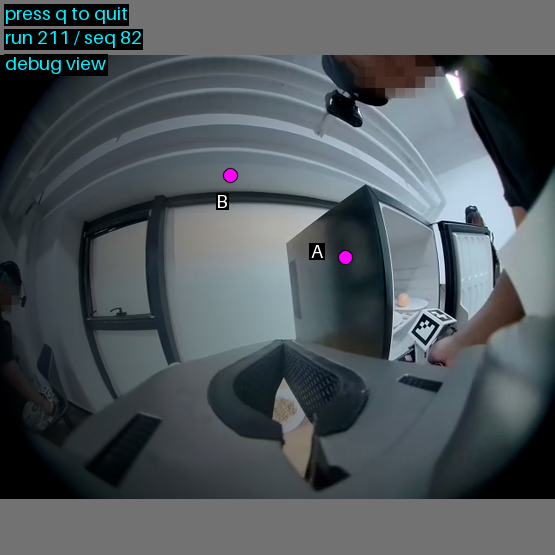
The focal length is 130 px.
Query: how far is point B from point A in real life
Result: 34.8 in or so.
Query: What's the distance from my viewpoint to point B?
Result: Point B sits about 26.9 in away.
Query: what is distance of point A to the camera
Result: Looks like 8.2 in.
